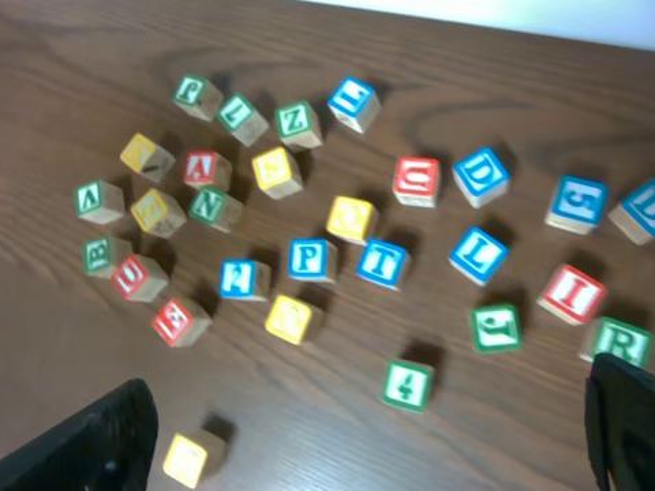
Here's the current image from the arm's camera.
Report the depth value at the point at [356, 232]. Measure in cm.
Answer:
34.3
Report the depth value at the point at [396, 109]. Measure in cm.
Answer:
38.6
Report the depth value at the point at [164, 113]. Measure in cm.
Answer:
46.9
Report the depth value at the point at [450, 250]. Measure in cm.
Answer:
34.5
